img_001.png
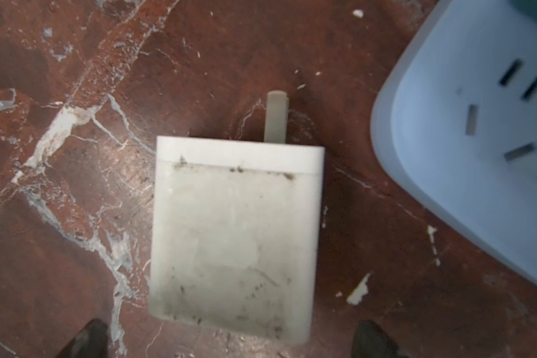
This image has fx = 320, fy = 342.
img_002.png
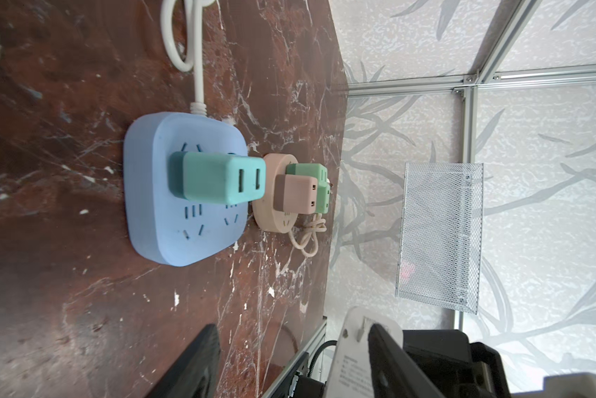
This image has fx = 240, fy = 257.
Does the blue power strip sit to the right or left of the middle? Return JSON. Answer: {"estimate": "left"}
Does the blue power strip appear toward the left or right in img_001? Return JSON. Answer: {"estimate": "right"}
